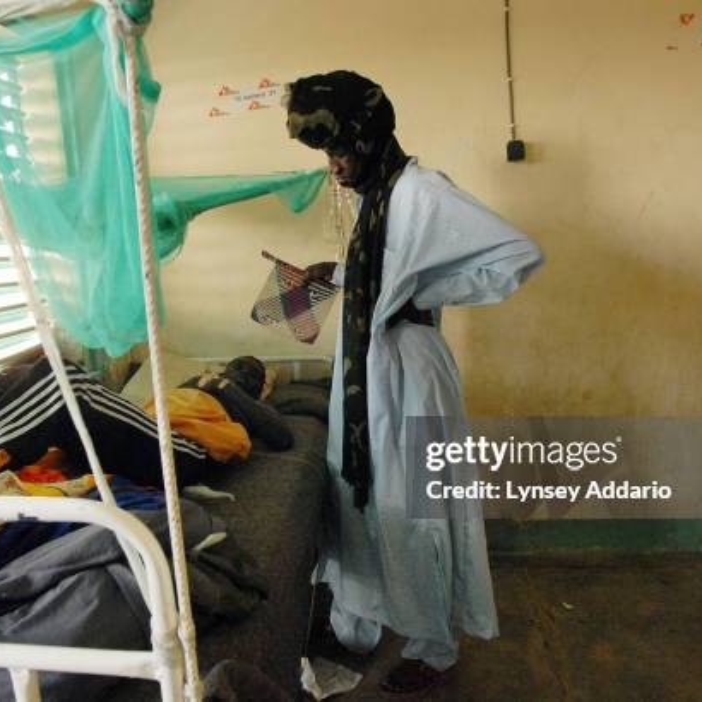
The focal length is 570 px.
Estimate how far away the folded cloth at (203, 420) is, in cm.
148.1
